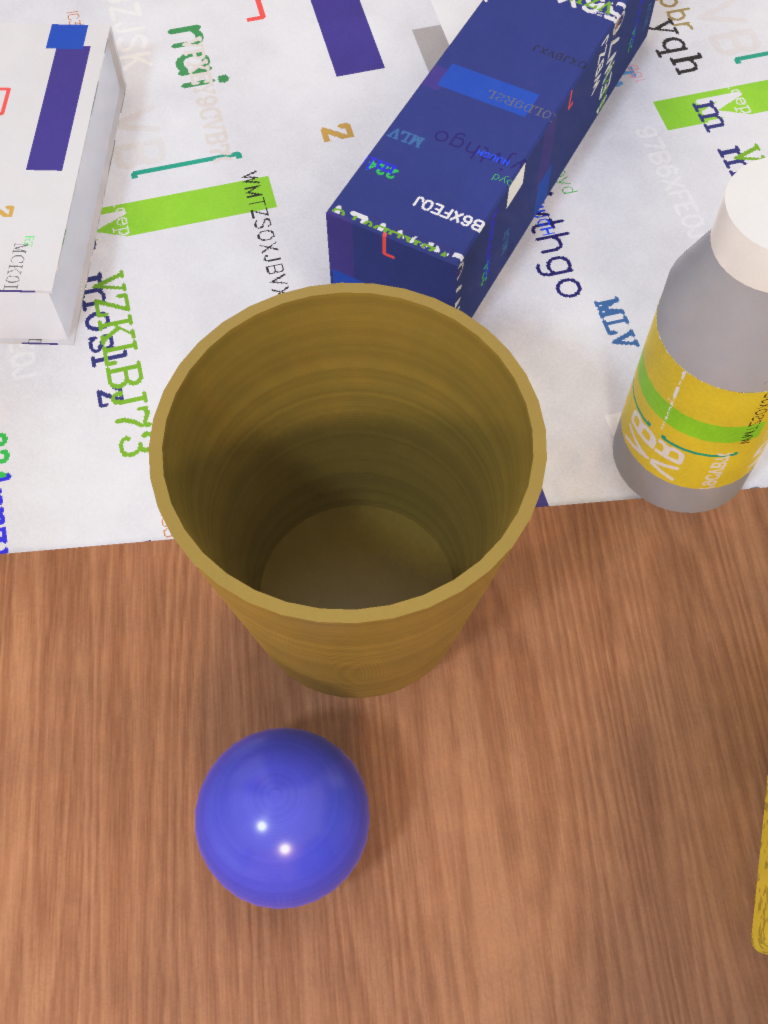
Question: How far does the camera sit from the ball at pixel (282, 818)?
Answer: 25.3cm

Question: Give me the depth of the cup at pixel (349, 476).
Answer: 32.3cm

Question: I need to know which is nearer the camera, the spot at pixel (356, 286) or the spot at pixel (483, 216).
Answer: the spot at pixel (356, 286)

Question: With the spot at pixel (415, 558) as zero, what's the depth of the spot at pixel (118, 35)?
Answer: 11.4cm

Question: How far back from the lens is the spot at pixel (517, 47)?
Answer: 37.2cm

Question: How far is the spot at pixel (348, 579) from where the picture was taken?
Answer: 32.2cm

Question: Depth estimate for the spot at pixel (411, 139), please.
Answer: 35.2cm

